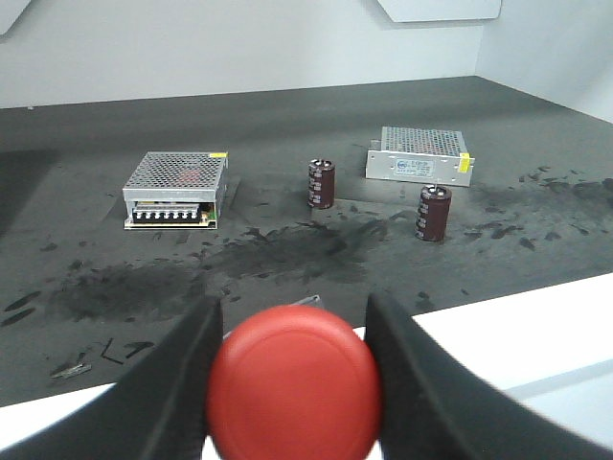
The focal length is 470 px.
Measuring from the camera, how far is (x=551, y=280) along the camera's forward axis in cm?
43.1

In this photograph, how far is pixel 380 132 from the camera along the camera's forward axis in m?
0.782

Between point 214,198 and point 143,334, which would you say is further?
point 214,198

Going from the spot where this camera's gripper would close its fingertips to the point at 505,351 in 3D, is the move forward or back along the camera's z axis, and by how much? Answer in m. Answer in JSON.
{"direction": "forward", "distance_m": 0.198}

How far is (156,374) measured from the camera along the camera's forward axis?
0.080 metres

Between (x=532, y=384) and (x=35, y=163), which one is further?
(x=35, y=163)

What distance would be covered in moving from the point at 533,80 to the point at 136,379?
109.3 cm

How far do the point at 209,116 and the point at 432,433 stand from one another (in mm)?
820

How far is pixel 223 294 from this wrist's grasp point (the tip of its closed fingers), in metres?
0.295

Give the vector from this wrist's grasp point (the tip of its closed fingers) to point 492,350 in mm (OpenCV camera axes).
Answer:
(131, 64, 198)

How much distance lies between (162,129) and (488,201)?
0.515m

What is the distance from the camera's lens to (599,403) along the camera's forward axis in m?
0.336

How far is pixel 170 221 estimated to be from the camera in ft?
1.636

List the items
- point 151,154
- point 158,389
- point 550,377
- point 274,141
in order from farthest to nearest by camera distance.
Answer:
point 274,141
point 151,154
point 550,377
point 158,389

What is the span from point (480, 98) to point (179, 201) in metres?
0.725

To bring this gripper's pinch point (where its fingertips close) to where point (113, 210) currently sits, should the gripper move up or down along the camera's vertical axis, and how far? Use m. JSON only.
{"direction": "up", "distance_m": 0.029}

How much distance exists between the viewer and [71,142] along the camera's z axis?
729mm

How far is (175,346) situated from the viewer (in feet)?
0.295

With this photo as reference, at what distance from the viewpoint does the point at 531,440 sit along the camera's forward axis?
6.2 centimetres

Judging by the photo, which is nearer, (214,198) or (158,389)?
(158,389)

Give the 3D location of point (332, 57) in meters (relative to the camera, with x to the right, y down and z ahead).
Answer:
(0.078, -0.329, 1.024)

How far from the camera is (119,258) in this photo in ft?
1.489

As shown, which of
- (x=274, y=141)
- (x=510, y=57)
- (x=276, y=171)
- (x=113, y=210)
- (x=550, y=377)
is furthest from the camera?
(x=510, y=57)

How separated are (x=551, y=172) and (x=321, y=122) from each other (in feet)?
1.199

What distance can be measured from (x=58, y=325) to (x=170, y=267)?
103 millimetres

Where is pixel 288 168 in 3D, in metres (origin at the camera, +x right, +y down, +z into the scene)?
(-0.011, -0.057, 0.649)

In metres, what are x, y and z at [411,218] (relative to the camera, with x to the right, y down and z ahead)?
(0.128, 0.011, 0.527)
